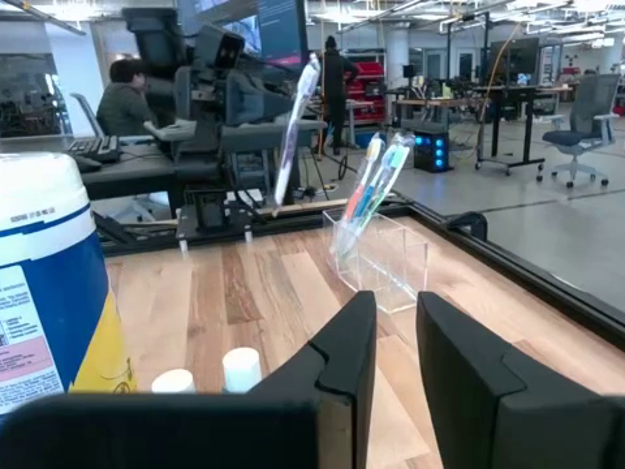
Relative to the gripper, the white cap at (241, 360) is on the left.
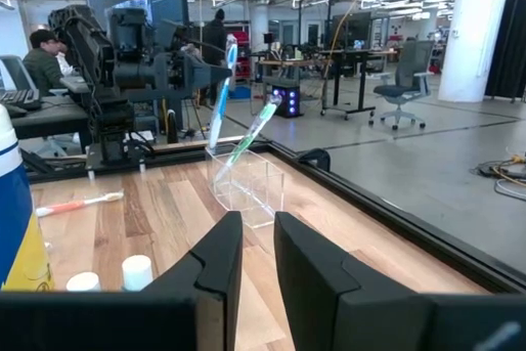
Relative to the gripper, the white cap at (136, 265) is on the left.
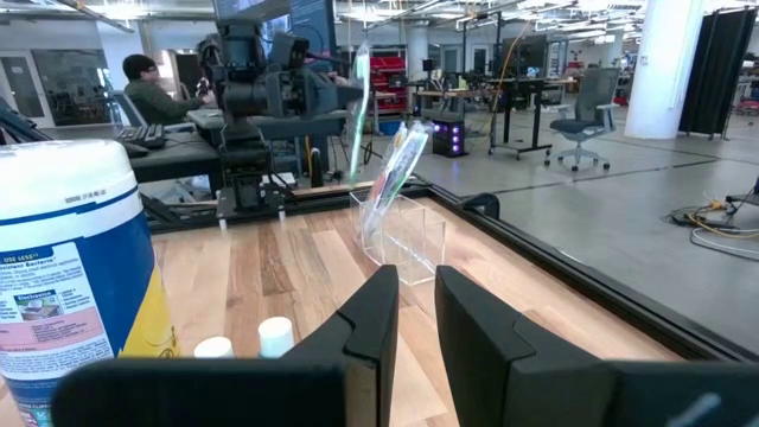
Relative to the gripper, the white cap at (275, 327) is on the left.
